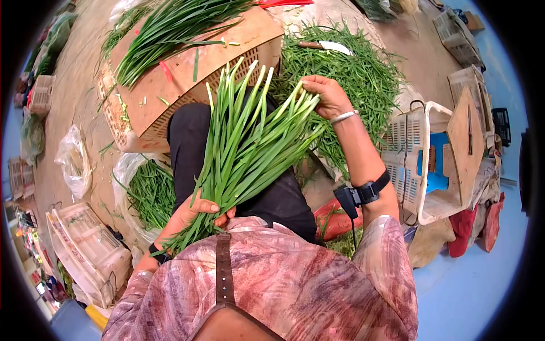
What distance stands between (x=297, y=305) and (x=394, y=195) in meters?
0.249

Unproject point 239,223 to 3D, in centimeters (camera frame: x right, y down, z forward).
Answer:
(-5.5, 9.9, 32.8)

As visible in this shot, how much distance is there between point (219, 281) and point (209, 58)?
433 mm

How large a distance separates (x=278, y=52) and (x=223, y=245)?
0.571 meters

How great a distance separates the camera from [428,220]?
18.15 inches

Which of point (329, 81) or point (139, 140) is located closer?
point (329, 81)

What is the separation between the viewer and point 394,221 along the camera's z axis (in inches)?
8.72

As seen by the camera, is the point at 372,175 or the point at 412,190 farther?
the point at 412,190

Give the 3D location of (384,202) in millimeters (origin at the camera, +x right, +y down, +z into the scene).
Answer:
(209, 54, 257)

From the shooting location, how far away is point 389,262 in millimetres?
155

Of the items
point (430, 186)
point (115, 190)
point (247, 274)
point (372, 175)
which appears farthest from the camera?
point (430, 186)

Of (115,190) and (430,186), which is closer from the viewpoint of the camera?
(115,190)

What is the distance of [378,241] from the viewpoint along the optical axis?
0.197 meters

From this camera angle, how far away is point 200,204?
0.946 feet

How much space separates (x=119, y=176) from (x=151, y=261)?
1.966ft

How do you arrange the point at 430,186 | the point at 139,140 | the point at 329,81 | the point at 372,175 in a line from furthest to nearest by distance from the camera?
the point at 430,186, the point at 139,140, the point at 329,81, the point at 372,175

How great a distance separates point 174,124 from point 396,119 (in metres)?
0.854

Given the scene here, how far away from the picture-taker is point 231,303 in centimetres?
14.6

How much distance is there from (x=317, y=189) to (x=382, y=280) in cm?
66.6

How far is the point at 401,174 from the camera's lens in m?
0.578

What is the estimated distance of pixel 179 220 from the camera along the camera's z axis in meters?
0.310

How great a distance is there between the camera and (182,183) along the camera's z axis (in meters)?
0.342

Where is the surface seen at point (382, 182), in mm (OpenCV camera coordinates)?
(209, 19, 266)
